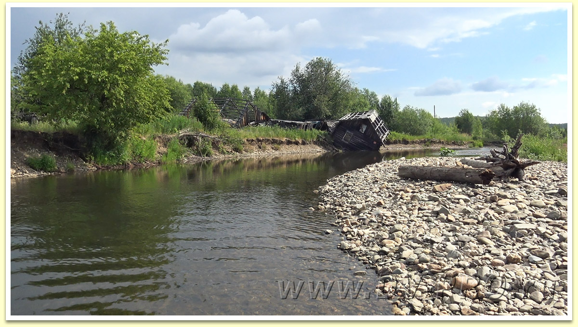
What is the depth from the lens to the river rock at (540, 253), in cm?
674.2
